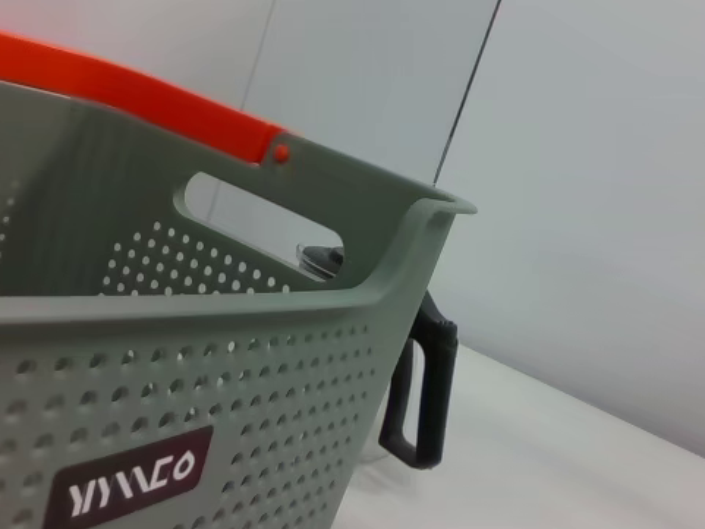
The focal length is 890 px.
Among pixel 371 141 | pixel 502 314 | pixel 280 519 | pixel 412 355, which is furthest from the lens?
pixel 502 314

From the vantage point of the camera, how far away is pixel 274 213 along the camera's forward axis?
2.393 feet

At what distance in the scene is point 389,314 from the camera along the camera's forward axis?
34.7 centimetres

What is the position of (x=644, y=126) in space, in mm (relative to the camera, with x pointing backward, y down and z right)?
(-901, -138, 292)

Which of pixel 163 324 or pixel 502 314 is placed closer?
pixel 163 324

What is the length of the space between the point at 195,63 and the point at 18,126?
15.5 cm

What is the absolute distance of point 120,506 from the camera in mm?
248

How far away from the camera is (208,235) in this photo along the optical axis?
47.1cm

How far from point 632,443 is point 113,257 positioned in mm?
538

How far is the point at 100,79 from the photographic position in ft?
1.58

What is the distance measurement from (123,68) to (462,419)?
1.306 feet

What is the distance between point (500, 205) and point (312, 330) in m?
0.70

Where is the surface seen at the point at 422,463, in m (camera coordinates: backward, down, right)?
(-0.542, 0.120, 0.042)

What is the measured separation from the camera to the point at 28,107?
46.0 cm

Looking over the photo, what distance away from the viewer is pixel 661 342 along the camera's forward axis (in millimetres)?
899

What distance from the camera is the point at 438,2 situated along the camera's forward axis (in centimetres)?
83.5

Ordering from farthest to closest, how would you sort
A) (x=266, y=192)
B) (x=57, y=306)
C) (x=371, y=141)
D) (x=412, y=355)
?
(x=371, y=141) → (x=412, y=355) → (x=266, y=192) → (x=57, y=306)

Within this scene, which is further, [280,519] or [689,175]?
[689,175]

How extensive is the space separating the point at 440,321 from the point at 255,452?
25.1 centimetres

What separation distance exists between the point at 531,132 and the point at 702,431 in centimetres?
34.5

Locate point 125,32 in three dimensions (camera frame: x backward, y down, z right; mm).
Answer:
(-524, -136, -134)

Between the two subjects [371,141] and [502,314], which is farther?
[502,314]

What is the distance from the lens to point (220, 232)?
469 millimetres
